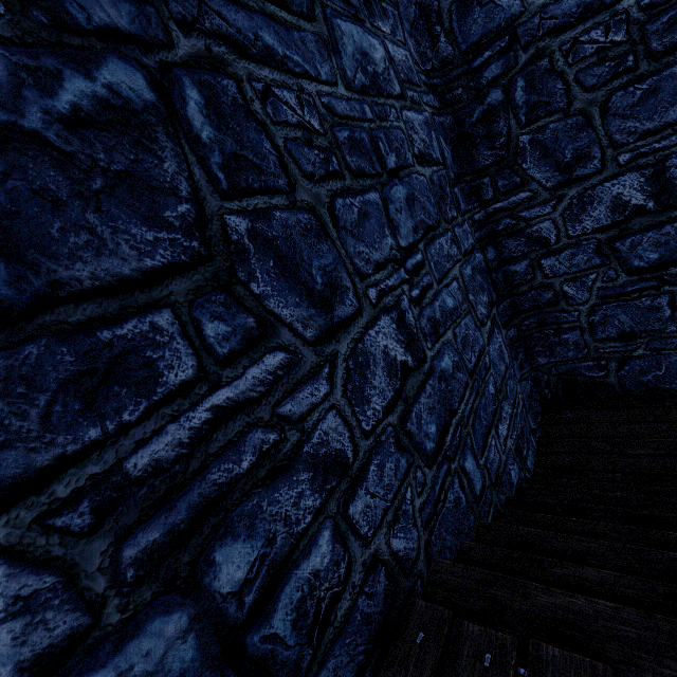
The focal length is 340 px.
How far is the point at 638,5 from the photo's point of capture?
326cm

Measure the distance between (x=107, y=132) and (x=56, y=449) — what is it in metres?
1.06

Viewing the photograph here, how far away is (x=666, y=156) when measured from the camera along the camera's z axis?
3.58 metres

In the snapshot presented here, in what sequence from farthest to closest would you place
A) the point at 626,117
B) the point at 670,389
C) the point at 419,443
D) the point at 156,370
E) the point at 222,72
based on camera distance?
the point at 670,389, the point at 626,117, the point at 419,443, the point at 222,72, the point at 156,370

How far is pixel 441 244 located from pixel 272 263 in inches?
92.3

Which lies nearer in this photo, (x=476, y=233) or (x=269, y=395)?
(x=269, y=395)

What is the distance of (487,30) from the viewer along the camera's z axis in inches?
153

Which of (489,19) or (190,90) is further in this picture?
(489,19)

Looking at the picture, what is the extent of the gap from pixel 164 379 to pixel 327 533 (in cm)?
108

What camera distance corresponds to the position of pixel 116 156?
3.94ft

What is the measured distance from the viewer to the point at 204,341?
1.33 m

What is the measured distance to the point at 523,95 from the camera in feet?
13.0

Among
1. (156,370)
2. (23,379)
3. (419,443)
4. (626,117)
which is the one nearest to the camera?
(23,379)

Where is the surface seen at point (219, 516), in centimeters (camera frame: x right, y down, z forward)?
(-44, 66, 126)

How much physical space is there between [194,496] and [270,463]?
0.34 m

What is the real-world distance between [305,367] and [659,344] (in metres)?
4.98

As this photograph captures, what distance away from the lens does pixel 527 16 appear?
367 centimetres

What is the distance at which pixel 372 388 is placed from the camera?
213cm

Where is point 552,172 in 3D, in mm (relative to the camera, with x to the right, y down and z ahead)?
(2615, -2021, 4133)

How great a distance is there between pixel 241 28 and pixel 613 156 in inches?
163

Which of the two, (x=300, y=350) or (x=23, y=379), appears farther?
(x=300, y=350)

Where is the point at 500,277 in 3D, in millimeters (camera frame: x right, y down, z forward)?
(2288, -857, 4770)

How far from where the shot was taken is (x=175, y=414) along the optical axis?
1.20 m
